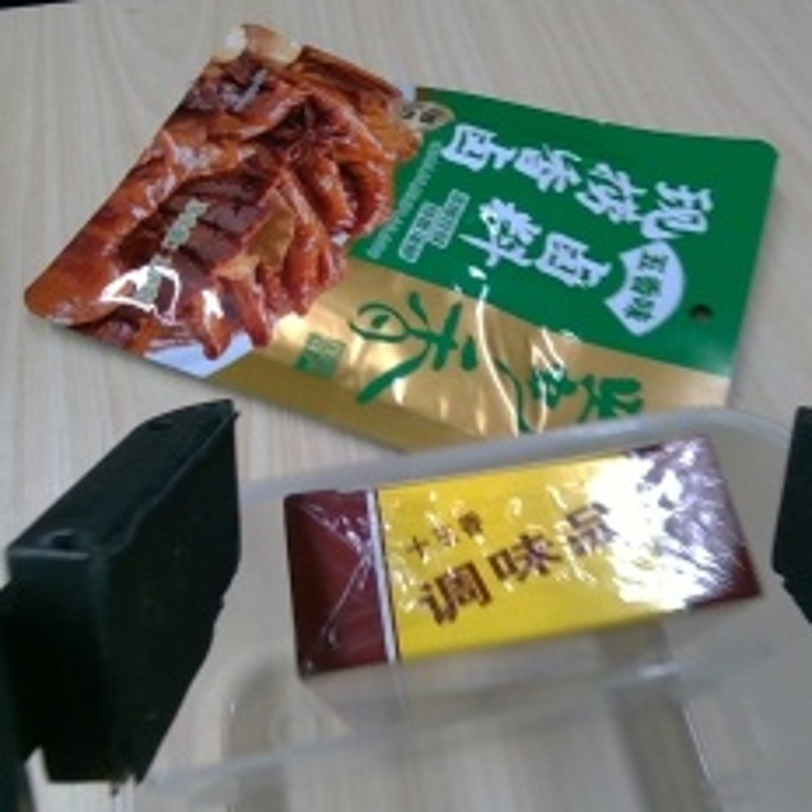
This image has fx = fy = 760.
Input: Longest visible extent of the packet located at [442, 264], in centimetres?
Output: 22.8 centimeters
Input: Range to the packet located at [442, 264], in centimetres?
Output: 26.2 centimeters
